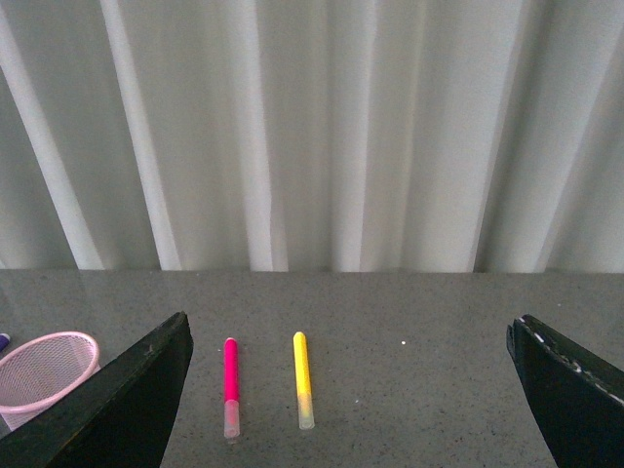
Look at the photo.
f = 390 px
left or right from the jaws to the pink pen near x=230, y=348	Left.
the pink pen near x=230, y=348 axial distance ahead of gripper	27.3 cm.
